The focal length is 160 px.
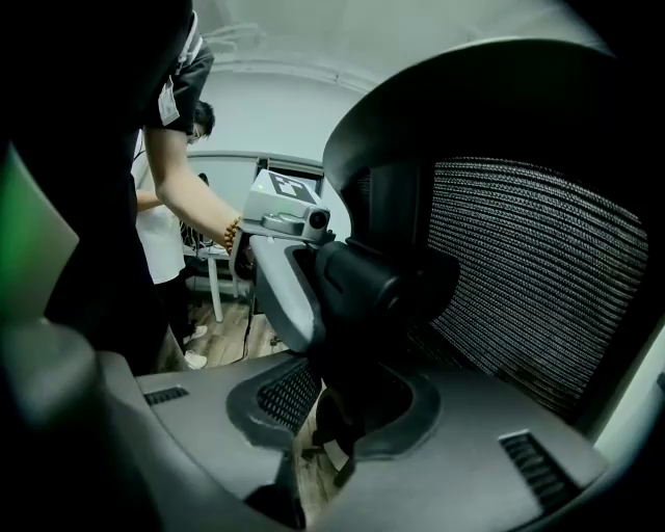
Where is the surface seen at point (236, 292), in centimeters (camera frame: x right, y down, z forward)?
(-125.6, 35.1, 181.3)

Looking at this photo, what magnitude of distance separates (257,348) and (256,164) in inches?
78.61

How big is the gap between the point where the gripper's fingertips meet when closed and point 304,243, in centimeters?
9.4

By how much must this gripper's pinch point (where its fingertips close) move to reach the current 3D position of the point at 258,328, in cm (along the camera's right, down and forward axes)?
(-75.8, 58.8, 132.1)

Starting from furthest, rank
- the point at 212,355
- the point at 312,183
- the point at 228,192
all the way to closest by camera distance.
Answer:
the point at 312,183
the point at 228,192
the point at 212,355

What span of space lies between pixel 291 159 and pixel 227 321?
198.5cm

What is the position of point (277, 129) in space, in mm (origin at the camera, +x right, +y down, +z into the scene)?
(-684, -1651, 1495)

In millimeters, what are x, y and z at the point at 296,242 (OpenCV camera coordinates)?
(-37, -22, 149)

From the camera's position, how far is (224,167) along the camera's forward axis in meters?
1.49

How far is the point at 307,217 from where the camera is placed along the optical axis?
0.16 metres

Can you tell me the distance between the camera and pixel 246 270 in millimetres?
158

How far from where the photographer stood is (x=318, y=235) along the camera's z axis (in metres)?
0.17

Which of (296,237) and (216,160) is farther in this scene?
(216,160)

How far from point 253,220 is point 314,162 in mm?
2027

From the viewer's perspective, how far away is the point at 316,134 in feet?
5.31

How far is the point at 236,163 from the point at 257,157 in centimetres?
26.5

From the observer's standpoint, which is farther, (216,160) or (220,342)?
(216,160)

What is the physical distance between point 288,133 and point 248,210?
214.7 cm

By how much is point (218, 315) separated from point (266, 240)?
170.4 centimetres

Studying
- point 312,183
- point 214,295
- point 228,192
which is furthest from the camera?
point 312,183

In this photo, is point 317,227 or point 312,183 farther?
point 312,183

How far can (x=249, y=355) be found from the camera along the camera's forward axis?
1.11 meters

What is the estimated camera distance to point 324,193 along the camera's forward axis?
1.90 meters

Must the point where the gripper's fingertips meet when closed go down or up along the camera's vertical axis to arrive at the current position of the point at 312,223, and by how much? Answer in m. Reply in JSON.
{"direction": "up", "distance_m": 0.098}

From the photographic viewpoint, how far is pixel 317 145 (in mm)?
1678

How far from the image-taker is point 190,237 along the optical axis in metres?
1.03
